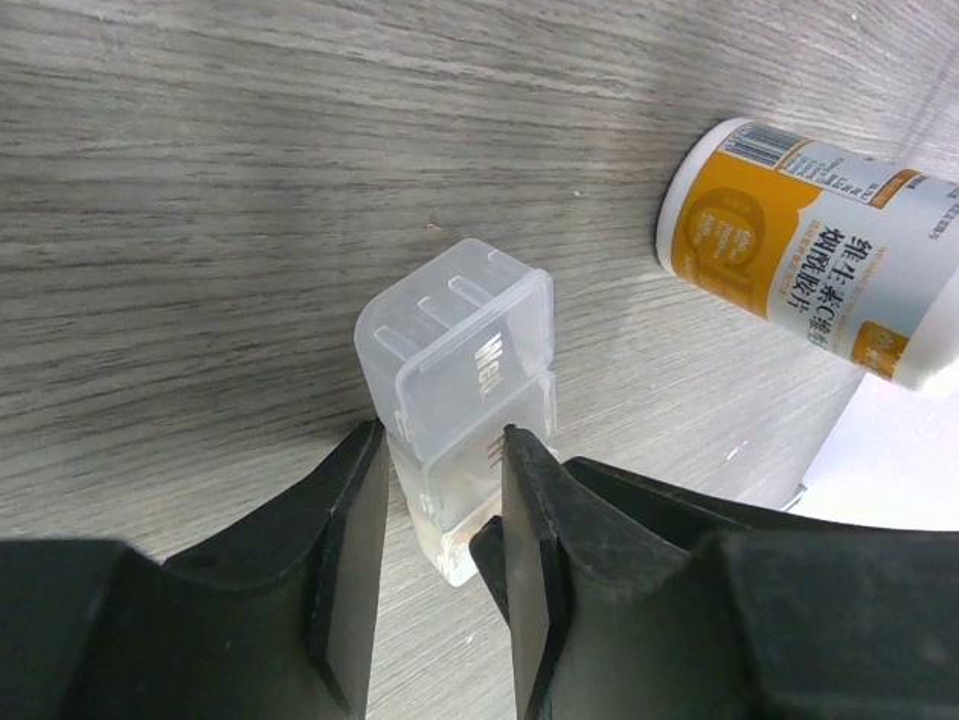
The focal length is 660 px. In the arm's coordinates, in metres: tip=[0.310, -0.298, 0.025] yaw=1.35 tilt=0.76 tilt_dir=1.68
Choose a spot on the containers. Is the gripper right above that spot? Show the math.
Containers: at (461, 371)
Spot straight below the gripper: (436, 436)
Gap right in the image ≈ -0.003 m
Gap up in the image ≈ 0.027 m
Image right, in the arm's axes = (cos(yaw), sin(yaw)) = (cos(1.35), sin(1.35)) = (0.219, 0.976)
Image up, in the arm's axes = (-sin(yaw), cos(yaw)) = (-0.976, 0.219)
Move = gap right × image right + gap up × image up = -0.003 × (0.219, 0.976) + 0.027 × (-0.976, 0.219) = (-0.027, 0.003) m
New position = tip + move = (0.310, -0.298) + (-0.027, 0.003) = (0.283, -0.295) m
Distance to move = √((-0.027)² + 0.003²) = 0.027 m
Lined up (within 0.02 m)? 0.027 ≥ 0.02, so no
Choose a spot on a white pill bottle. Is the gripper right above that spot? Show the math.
White pill bottle: at (859, 279)
Spot straight below the gripper: (436, 436)
Gap right in the image ≈ 0.092 m
Gap up in the image ≈ 0.026 m
Image right, in the arm's axes = (cos(yaw), sin(yaw)) = (cos(1.35), sin(1.35)) = (0.219, 0.976)
Image up, in the arm's axes = (-sin(yaw), cos(yaw)) = (-0.976, 0.219)
Move = gap right × image right + gap up × image up = 0.092 × (0.219, 0.976) + 0.026 × (-0.976, 0.219) = (-0.005, 0.095) m
New position = tip + move = (0.310, -0.298) + (-0.005, 0.095) = (0.305, -0.203) m
Distance to move = √((-0.005)² + 0.095²) = 0.095 m
Lined up (within 0.02 m)? 0.095 ≥ 0.02, so no
